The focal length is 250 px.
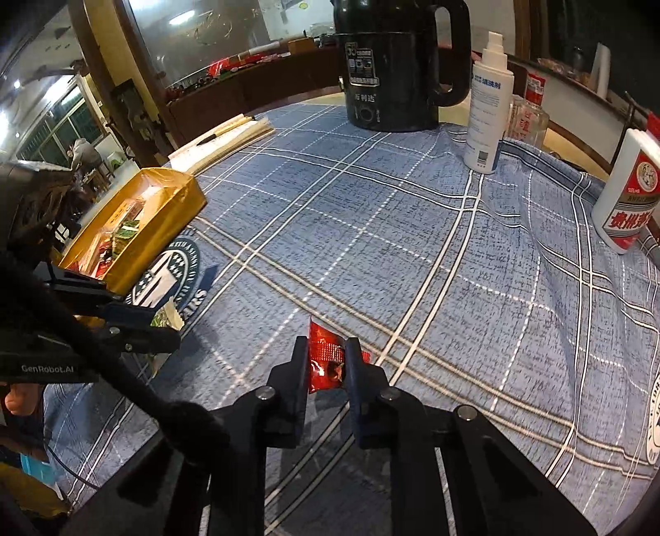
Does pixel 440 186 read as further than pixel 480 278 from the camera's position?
Yes

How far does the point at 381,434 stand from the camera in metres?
0.066

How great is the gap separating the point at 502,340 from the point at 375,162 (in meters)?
0.236

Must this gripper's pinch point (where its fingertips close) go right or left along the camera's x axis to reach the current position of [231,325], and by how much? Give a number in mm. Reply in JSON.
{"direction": "left", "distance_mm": 77}

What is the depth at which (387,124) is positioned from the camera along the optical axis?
312 mm

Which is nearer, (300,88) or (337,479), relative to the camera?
(337,479)

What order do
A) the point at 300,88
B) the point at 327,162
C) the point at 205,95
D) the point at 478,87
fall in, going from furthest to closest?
the point at 300,88 > the point at 205,95 > the point at 327,162 > the point at 478,87

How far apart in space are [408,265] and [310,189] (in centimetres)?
14.1

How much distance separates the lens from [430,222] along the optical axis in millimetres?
213

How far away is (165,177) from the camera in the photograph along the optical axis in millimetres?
323

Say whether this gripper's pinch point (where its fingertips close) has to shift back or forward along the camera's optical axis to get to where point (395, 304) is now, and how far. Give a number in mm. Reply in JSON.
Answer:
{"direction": "forward", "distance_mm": 47}

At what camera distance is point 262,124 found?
0.362m

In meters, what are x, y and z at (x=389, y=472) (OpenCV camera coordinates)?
(0.037, 0.115, 0.116)

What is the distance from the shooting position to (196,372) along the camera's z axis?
0.560ft

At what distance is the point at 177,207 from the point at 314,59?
1.355m

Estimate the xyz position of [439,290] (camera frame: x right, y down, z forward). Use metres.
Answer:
(0.083, 0.009, 0.176)

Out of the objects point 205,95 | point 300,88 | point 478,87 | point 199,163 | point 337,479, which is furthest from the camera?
point 300,88

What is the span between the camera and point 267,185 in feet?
0.938

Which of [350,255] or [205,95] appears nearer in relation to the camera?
[350,255]

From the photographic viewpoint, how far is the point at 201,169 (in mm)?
349

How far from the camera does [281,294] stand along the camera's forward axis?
7.79 inches

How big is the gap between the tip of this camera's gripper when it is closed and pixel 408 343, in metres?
0.061

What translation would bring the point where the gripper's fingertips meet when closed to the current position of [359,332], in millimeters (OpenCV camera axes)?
(20, 0, 40)

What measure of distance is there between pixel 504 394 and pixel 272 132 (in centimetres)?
46.5

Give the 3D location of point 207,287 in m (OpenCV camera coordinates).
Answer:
(-0.110, 0.009, 0.215)

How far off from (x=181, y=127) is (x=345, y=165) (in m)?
1.268

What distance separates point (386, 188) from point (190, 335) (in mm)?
234
